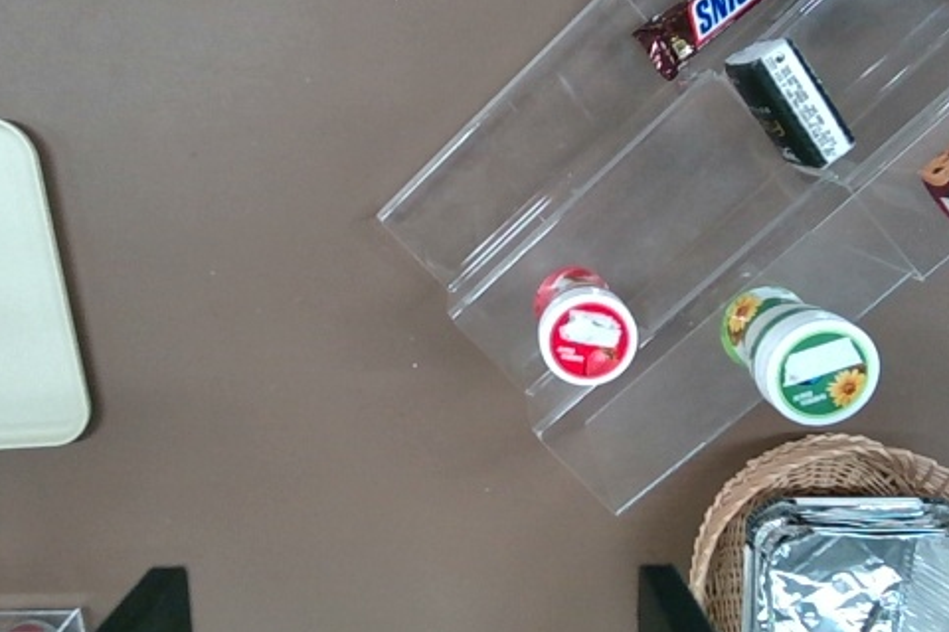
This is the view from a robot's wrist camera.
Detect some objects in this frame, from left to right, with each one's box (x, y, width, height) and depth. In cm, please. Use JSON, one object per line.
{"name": "white round object", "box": [538, 286, 101, 101], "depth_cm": 38.7}
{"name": "small black box", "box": [726, 40, 128, 128], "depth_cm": 42.2}
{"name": "white round object", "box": [751, 310, 129, 117], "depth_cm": 35.4}

